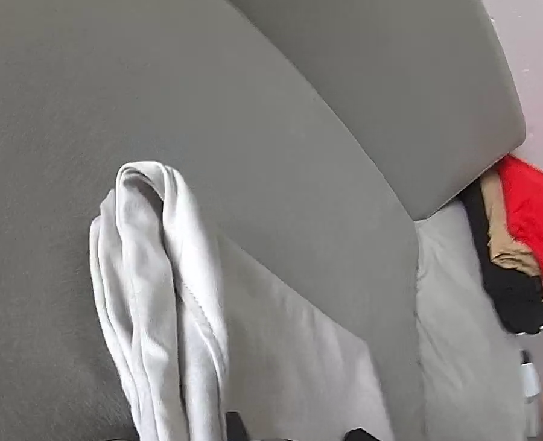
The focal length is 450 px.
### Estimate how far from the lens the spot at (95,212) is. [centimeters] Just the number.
15.0

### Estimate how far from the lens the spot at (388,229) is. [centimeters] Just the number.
48.4

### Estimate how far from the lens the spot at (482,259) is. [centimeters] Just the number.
59.5

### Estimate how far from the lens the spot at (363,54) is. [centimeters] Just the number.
48.0

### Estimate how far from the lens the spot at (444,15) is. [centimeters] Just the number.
47.3

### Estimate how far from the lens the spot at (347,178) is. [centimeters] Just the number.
42.0

